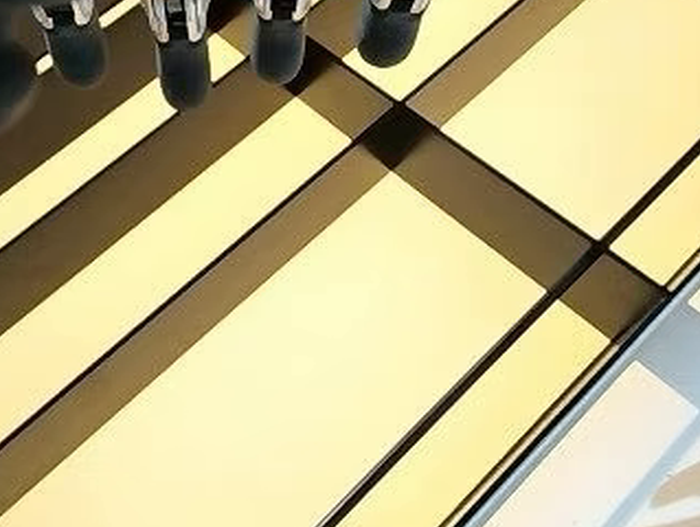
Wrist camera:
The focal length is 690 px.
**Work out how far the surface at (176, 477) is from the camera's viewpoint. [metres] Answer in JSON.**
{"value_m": 0.621}

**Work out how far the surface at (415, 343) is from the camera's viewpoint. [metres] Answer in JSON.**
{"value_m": 0.680}

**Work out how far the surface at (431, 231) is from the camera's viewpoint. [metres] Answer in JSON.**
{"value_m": 0.730}

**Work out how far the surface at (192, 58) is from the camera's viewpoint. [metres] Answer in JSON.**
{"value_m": 0.168}

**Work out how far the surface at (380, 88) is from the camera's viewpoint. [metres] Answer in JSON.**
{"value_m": 0.765}

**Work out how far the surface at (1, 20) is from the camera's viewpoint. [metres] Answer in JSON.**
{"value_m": 0.055}

